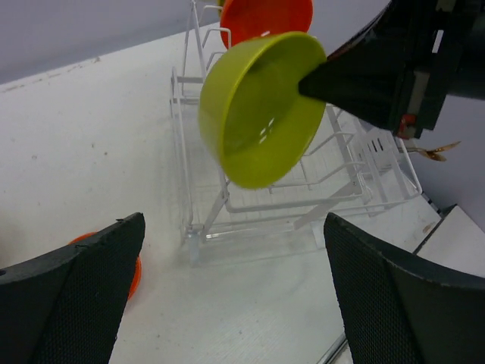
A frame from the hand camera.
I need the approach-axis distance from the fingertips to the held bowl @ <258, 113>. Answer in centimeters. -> approx. 14 cm
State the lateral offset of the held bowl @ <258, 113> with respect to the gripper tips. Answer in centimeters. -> right 2 cm
